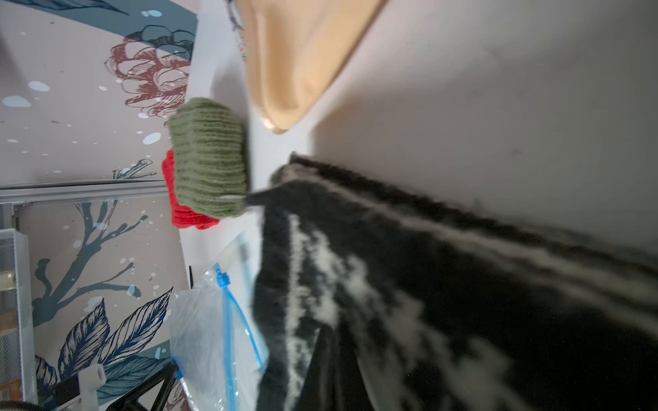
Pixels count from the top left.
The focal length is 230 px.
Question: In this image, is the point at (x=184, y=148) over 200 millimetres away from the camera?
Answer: Yes.

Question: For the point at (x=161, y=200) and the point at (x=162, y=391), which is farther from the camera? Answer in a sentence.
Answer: Between the point at (x=162, y=391) and the point at (x=161, y=200), the one that lies farther from the camera is the point at (x=161, y=200).

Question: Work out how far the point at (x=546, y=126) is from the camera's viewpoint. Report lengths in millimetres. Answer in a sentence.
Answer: The distance between the lens and the point at (x=546, y=126) is 66 millimetres.

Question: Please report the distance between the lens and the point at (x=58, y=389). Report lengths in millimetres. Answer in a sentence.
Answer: In this image, the depth of the point at (x=58, y=389) is roughly 336 millimetres.

